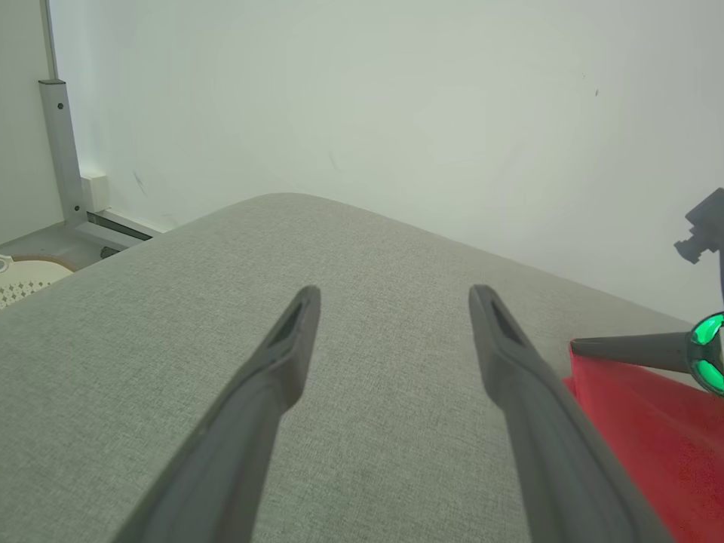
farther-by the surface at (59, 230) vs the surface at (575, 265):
21.1 cm
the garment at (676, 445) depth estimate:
22.1 cm
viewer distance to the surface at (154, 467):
19.5 cm
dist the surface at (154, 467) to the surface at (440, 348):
20.3 cm
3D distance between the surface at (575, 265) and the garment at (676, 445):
46.1 cm
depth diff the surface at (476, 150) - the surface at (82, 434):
40.7 cm
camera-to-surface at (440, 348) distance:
28.9 cm
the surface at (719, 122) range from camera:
48.4 cm
